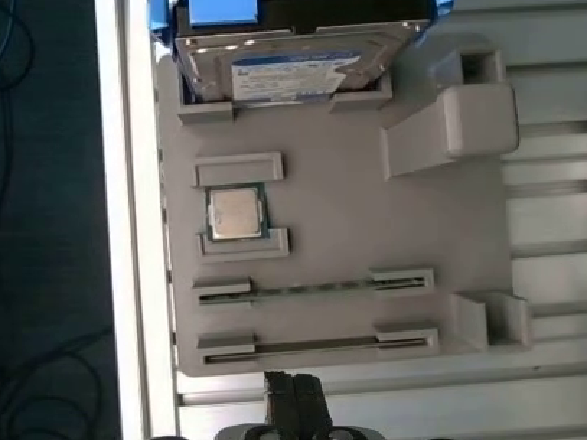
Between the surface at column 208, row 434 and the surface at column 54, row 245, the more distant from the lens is the surface at column 54, row 245.
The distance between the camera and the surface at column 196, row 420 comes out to 37.6 cm.
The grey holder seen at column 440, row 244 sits 37.8 cm from the camera.
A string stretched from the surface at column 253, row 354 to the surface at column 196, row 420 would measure 6.7 cm.
